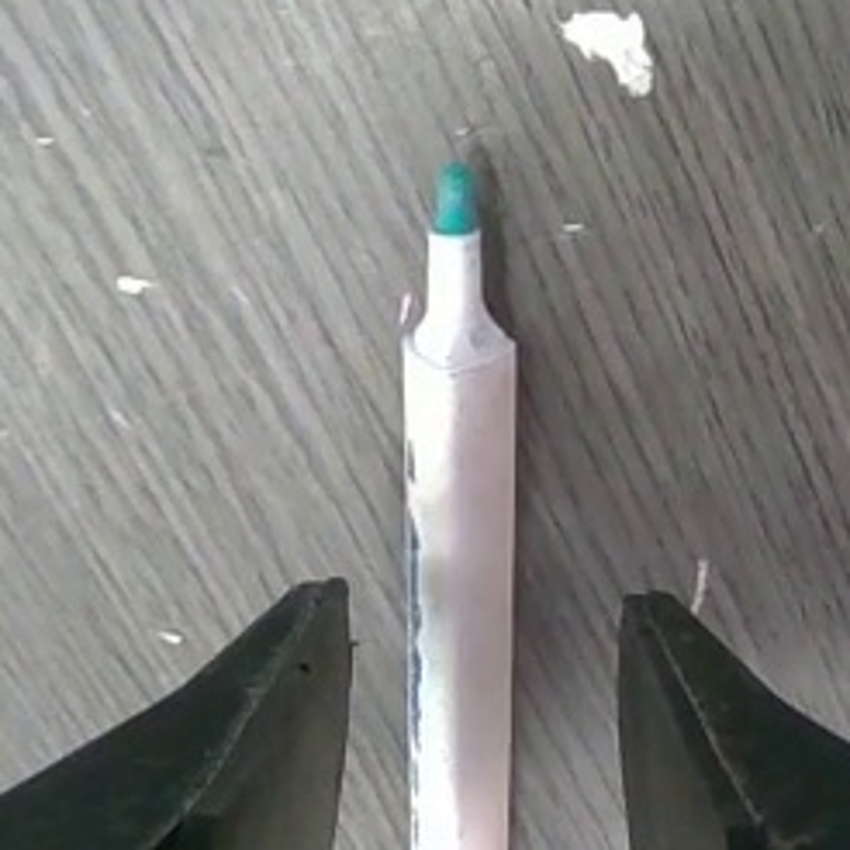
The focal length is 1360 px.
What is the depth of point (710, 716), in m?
0.102
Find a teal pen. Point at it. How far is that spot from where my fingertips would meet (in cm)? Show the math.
Where the fingertips would meet: at (480, 617), depth ≈ 14.9 cm
Teal pen: at (461, 475), depth ≈ 15.6 cm
Ahead = object depth - fingertip depth = 15.6 - 14.9 = 0.7 cm
Right of the fingertips ≈ -0.2 cm
Down from the fingertips ≈ -1.5 cm
Straight-line distance = √(ahead² + right² + down²) = √(0.7² + (-0.2)² + (-1.5)²) = 1.7 cm
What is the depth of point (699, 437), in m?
0.155
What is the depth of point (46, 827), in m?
0.081
